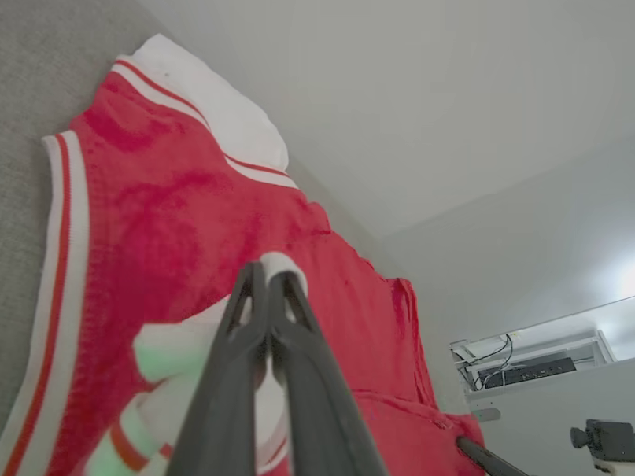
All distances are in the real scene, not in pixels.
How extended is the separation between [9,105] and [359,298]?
0.983 ft

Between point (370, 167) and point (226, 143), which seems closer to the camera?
point (226, 143)

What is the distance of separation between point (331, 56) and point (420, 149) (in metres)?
0.229

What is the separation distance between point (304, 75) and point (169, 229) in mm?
394

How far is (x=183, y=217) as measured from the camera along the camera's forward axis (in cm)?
20.6

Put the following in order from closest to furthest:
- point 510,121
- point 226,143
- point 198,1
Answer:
point 226,143
point 198,1
point 510,121

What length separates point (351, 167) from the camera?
2.206ft

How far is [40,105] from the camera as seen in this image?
15.9cm

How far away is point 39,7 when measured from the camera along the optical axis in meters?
0.182

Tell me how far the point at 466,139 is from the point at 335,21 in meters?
0.295

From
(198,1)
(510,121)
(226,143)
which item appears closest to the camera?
(226,143)

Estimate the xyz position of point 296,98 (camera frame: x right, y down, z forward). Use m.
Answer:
(-0.031, -0.200, 0.548)

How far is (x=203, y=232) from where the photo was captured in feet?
0.699

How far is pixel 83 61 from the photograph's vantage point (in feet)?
0.630

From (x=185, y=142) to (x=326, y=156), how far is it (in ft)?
1.423

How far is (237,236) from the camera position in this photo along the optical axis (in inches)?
9.27

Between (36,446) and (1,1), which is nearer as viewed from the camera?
(36,446)

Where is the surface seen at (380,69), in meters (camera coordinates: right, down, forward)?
(0.084, -0.228, 0.525)

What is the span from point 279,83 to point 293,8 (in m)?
0.103

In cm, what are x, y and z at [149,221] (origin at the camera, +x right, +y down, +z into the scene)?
(-8.4, -0.8, 18.7)

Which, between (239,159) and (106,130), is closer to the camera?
(106,130)

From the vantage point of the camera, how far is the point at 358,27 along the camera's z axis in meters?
0.472

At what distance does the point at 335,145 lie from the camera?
62.7 cm
